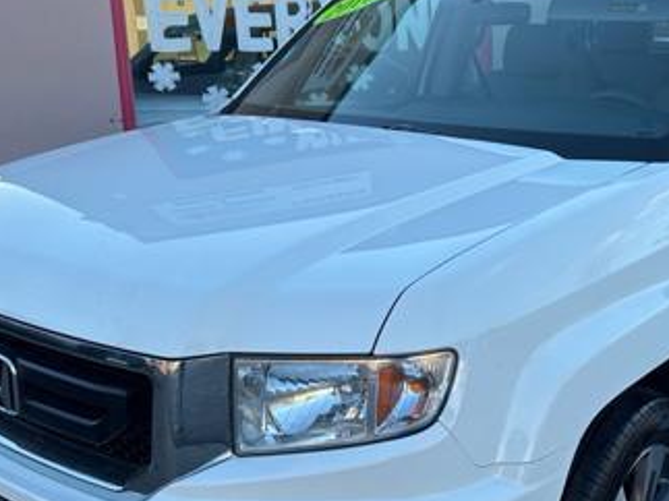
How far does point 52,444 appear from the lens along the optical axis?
90.8 inches

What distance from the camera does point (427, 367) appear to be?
1.92 metres

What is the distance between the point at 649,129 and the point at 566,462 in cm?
110

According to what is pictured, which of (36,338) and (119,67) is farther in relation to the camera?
(119,67)

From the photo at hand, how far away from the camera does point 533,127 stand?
294 centimetres

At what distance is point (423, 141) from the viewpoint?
2915 millimetres

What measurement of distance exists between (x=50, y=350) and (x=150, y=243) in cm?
30

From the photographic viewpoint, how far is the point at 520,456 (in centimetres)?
198

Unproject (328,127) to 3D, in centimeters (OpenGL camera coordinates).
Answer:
(-1, 38, -323)

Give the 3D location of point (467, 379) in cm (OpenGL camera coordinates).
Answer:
(25, -24, -193)

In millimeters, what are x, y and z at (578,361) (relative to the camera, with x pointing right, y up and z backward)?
(506, -229, -2108)

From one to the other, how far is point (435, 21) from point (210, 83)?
411 cm

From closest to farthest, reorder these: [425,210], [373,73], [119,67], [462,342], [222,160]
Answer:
[462,342] → [425,210] → [222,160] → [373,73] → [119,67]

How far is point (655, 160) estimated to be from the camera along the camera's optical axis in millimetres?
2602

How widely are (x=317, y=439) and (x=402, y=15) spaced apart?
211cm

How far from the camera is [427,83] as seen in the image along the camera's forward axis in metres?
3.38

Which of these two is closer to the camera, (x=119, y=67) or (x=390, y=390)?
(x=390, y=390)

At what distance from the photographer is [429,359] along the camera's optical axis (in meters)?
1.92

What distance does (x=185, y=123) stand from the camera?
11.8ft

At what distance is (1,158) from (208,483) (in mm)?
5383

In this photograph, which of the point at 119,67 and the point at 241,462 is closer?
the point at 241,462

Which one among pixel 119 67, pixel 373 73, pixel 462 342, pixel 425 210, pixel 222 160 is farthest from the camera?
pixel 119 67

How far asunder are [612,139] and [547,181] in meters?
0.39
